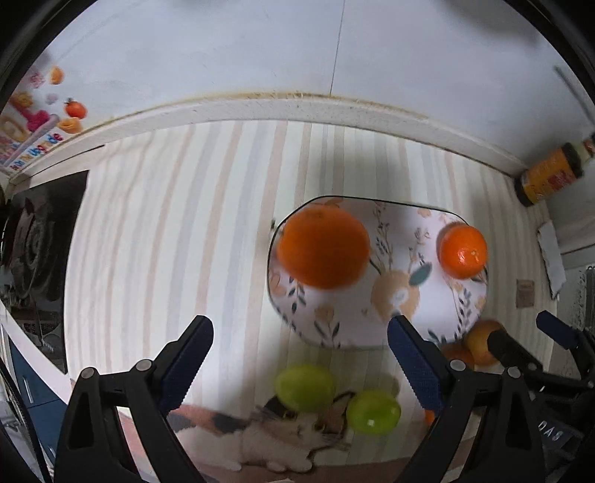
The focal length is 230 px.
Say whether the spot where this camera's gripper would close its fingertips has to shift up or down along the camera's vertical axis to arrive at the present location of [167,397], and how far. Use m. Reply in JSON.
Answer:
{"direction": "down", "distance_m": 0.017}

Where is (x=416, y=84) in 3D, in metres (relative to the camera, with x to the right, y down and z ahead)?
(0.144, -0.207, 0.196)

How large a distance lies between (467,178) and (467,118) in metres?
0.099

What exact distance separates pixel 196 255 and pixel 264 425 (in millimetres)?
223

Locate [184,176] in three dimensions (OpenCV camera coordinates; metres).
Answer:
(-0.157, -0.104, 0.272)

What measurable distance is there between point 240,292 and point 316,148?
8.11 inches

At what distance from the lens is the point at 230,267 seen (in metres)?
0.249

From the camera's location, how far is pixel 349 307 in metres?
0.234

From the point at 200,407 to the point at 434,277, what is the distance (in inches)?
12.97

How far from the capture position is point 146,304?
23.9 centimetres

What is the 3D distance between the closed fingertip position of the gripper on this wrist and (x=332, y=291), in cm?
11.3

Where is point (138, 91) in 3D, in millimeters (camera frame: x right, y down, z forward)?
(-237, -237, 208)

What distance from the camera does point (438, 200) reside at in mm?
269

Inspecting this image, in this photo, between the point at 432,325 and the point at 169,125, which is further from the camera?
the point at 169,125

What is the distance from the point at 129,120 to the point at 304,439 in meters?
0.537

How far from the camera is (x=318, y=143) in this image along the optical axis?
0.923 feet

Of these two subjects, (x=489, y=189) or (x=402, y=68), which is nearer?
(x=402, y=68)

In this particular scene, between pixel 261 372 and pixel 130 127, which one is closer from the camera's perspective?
pixel 261 372

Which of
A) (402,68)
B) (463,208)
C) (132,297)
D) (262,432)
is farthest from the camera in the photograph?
(463,208)

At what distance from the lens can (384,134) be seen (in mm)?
286

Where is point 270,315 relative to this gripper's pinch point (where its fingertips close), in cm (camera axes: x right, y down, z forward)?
(-3.1, 3.4, 10.9)

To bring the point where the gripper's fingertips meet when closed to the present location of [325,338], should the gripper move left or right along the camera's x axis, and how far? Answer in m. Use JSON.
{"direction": "right", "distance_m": 0.026}

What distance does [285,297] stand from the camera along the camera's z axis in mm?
224

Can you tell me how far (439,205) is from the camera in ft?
0.877

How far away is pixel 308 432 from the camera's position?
211mm

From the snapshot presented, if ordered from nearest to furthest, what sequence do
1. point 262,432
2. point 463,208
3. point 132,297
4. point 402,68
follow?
point 402,68 < point 262,432 < point 132,297 < point 463,208

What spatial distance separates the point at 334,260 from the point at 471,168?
0.315 meters
